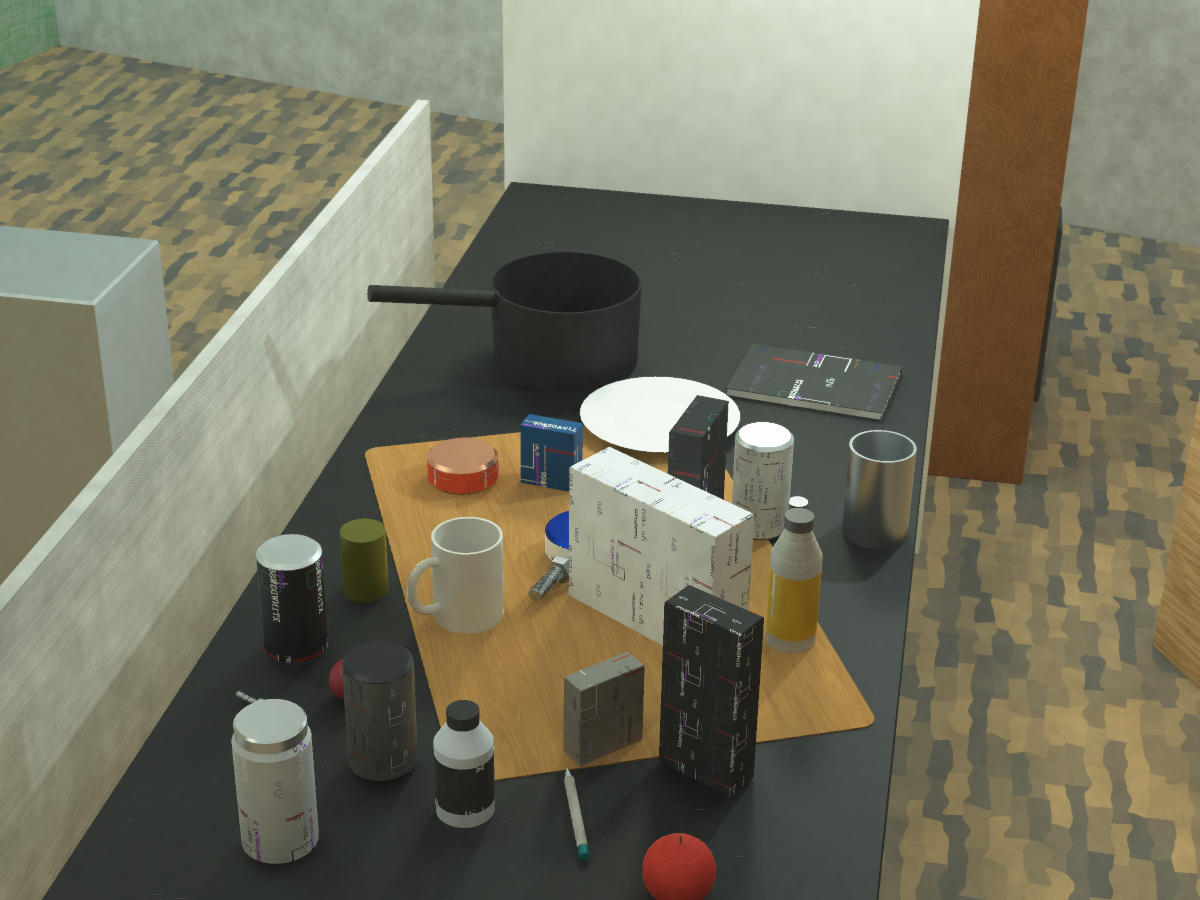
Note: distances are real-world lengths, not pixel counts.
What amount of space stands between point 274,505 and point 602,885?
1.055m

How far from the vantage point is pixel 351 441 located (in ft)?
7.877

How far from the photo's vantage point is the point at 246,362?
2.444 metres

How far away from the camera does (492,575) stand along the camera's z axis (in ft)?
6.612

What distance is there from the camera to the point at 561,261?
2.643 m

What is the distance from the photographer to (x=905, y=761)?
9.376 feet

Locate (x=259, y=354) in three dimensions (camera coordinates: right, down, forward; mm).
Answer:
(-439, -123, 2488)

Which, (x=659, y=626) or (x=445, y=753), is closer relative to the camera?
(x=445, y=753)

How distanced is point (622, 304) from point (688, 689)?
32.28 inches

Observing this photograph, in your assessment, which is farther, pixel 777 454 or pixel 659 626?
pixel 777 454

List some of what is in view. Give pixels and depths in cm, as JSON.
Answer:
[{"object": "book", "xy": [815, 381], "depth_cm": 253.5}, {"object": "can", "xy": [462, 466], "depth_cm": 227.6}]

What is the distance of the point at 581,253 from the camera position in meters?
2.636

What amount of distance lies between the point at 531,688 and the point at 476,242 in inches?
45.36

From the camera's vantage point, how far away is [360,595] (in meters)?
2.084

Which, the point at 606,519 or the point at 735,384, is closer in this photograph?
the point at 606,519

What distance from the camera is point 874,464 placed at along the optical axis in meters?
2.146

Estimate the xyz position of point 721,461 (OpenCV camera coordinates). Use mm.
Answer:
(134, 13, 2123)

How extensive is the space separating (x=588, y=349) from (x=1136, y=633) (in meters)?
1.191
